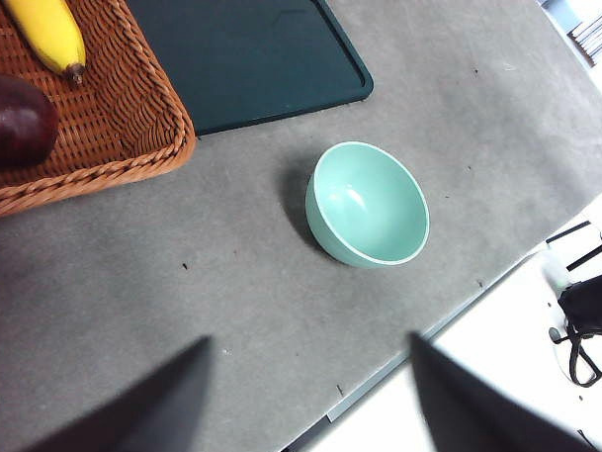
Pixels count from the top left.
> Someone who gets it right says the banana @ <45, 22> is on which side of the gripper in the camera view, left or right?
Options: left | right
left
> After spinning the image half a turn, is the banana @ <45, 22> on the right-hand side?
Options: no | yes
yes
